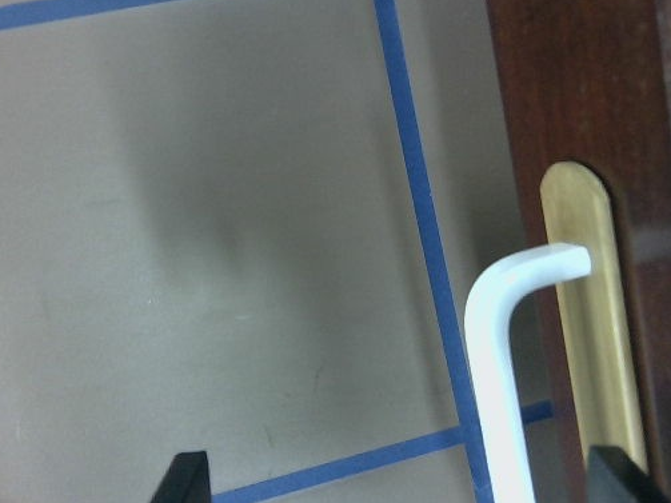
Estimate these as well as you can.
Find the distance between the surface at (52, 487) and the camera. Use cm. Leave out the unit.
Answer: 30.1
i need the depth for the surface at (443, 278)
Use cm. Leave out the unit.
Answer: 31.9
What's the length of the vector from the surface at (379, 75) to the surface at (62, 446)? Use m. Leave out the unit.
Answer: 0.236
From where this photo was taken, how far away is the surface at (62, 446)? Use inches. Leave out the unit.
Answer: 11.8
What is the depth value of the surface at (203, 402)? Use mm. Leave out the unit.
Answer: 308
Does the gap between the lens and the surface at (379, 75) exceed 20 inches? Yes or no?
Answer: No
